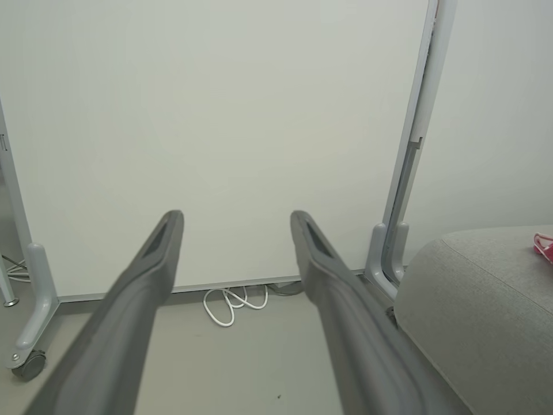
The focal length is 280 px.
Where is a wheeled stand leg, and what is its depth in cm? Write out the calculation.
Position in the image: (24, 361)
Edges: (22, 379), (46, 257)
Size in the image = √((46 - 22)² + (379 - 257)²) = 124 px
Physical size ≈ 27.3 cm
Distance from the camera = focal length × physical size / size in the image = 280 × 27.3 / 124 = 61.6 cm
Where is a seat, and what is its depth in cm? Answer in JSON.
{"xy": [508, 326], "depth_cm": 40.5}
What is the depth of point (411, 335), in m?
0.60
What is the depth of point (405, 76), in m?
0.70
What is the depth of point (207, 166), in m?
0.69
